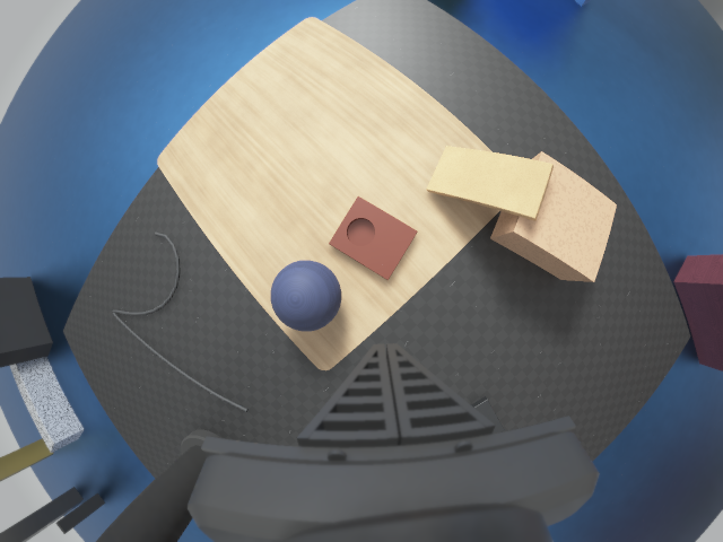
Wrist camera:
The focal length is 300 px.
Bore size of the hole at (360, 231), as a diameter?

Roughly 0.029 meters

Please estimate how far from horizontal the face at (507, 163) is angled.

Roughly 38 deg

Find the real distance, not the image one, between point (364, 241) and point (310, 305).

Roughly 0.094 meters

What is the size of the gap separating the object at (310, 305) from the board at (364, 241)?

Roughly 0.024 meters

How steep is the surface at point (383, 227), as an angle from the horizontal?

Roughly 0 deg

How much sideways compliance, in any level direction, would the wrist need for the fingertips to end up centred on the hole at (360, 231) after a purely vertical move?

Roughly 0.080 meters

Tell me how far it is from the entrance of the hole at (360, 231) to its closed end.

Roughly 0.007 meters

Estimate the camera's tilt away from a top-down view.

Roughly 5 deg

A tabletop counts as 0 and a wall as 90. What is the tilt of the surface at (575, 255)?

Roughly 0 deg

